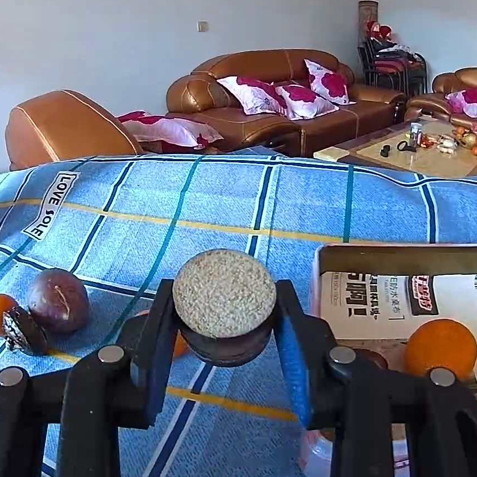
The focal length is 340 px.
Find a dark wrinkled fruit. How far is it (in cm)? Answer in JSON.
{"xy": [23, 333], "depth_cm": 18.7}
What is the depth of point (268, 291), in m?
0.101
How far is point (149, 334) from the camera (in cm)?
8.2
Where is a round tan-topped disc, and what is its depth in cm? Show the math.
Pixel: (223, 290)
Endpoints: (173, 297), (274, 288)
Size in pixels = √((274 − 173)² + (297 − 288)²) = 101 px
True size ≈ 3.1 cm
Distance from the camera = focal length × true size / size in pixels = 340 × 3.1 / 101 = 10.4 cm
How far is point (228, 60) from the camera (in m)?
2.501
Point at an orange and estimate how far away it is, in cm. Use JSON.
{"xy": [441, 343], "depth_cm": 14.9}
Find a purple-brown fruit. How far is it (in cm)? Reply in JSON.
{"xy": [57, 295], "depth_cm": 20.6}
